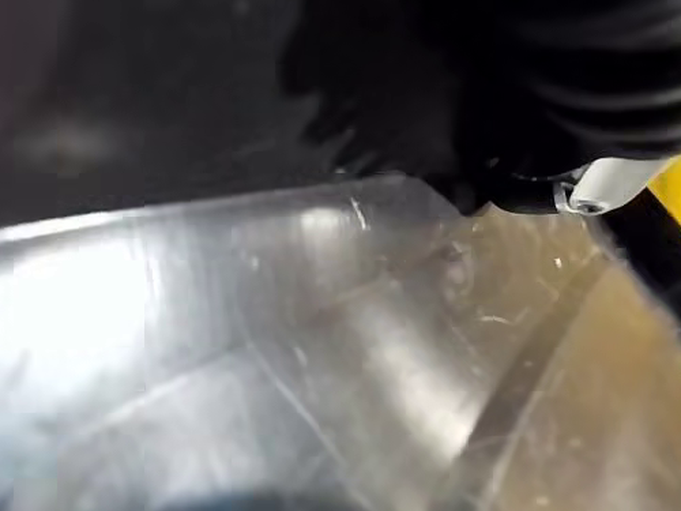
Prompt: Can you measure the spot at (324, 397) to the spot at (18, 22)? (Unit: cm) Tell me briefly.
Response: About 11.7 centimetres, straight-line.

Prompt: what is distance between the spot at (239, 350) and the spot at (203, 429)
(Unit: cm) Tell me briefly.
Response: Roughly 2.8 centimetres.

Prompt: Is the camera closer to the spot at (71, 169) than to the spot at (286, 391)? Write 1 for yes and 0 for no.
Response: 1

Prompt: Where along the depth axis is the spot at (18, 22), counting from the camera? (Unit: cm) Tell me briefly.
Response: 8.0 centimetres, roughly.

